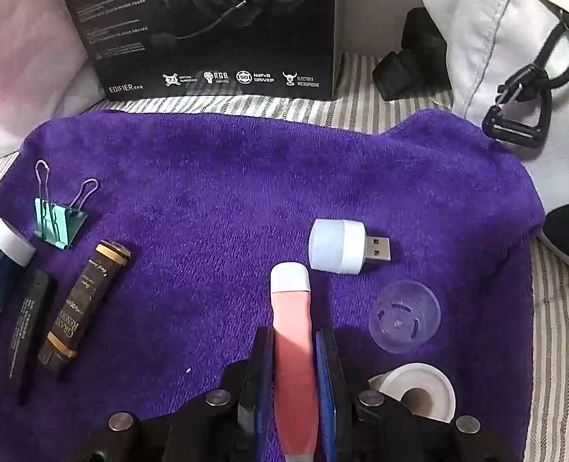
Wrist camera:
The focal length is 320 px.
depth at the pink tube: 4.2 inches
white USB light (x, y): (340, 247)
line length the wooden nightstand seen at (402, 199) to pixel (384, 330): no wooden nightstand in view
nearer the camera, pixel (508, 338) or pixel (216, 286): pixel (508, 338)
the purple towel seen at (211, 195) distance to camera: 6.6 inches
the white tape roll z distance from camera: 3.4 inches
